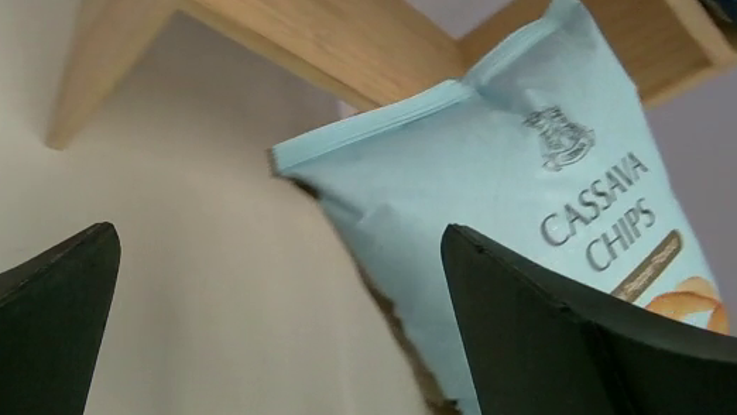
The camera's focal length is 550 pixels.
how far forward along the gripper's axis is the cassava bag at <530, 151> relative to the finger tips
around 0.058 meters
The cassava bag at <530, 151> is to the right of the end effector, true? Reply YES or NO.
YES
